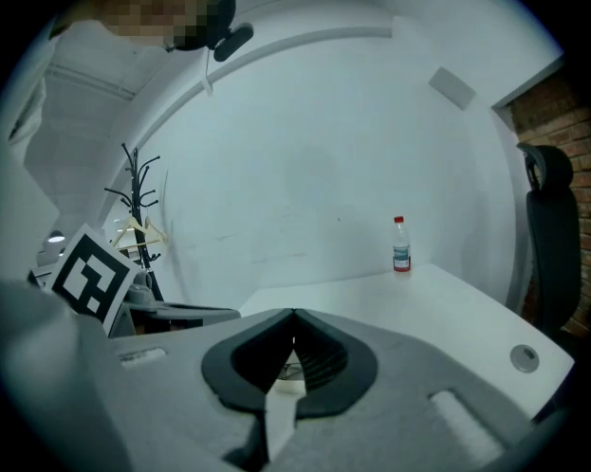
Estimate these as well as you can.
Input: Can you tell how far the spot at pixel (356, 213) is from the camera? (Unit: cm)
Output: Approximately 54.9 cm.
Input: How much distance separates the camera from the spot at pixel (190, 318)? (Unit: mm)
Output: Depth: 112 mm.
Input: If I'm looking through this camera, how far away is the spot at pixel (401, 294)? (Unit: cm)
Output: Its depth is about 37.4 cm.
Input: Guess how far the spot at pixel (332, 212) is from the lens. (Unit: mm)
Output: I'd say 572 mm.
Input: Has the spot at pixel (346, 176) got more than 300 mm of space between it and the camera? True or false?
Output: True
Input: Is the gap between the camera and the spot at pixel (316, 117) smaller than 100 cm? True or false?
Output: True
